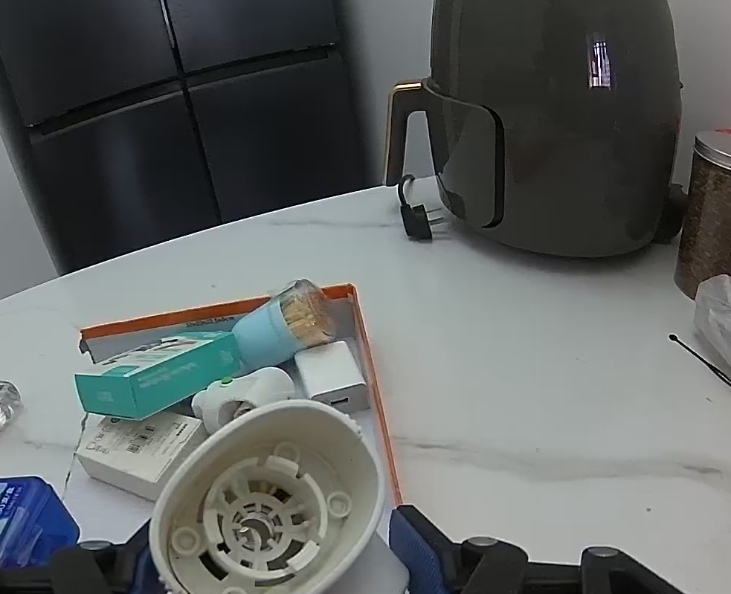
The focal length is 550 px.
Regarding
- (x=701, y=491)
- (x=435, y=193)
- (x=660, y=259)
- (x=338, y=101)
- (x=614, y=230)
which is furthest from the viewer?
(x=338, y=101)

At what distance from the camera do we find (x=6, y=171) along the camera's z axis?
1.101m

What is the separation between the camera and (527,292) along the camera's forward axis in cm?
48.1

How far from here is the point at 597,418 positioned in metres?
0.352

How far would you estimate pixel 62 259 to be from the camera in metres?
1.294

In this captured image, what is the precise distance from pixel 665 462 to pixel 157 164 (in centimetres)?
127.2

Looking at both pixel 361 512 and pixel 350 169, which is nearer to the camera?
pixel 361 512

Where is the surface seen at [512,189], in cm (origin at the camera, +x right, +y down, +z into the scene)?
(13.1, -9.7, 47.5)

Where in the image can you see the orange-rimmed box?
(381, 386)

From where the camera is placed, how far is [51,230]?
4.106 feet

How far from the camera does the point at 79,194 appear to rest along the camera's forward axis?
123.5cm

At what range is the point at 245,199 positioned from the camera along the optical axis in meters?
1.421

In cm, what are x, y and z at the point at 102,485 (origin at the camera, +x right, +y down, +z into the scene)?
(-17.7, 12.5, 33.0)

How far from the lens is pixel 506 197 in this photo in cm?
48.4

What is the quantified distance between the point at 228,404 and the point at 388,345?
0.153 m

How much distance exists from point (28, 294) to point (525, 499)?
0.589 meters

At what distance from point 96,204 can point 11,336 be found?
2.800 ft

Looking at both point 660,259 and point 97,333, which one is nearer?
point 97,333
